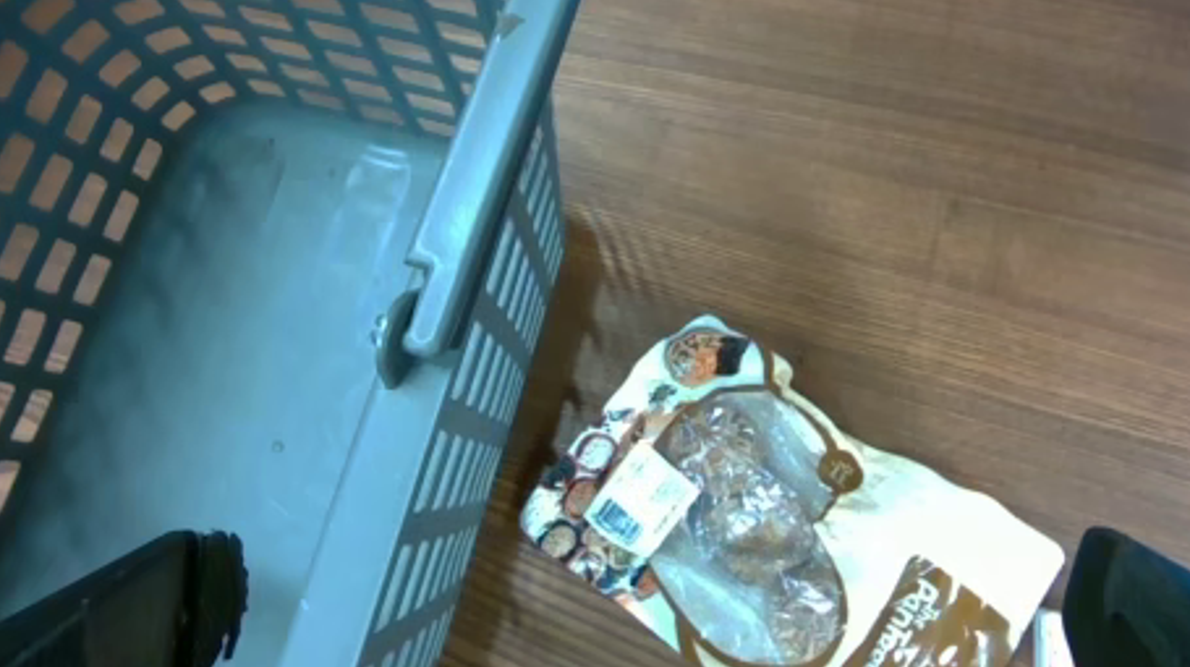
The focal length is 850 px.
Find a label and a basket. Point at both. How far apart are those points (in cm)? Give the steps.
Label: at (647, 495), depth ≈ 41.9 cm
Basket: at (187, 22), depth ≈ 41.4 cm
Offset across the image ≈ 32.5 cm
Depth offset = 41.9 - 41.4 = 0.5 cm
Straight-line distance = √(offset across the image² + depth offset²) = √(32.5² + 0.5²) = 32.5 cm
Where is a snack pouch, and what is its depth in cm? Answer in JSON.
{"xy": [838, 579], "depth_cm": 40.1}
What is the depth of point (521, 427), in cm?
45.6
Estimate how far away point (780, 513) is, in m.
0.41
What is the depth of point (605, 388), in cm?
45.9
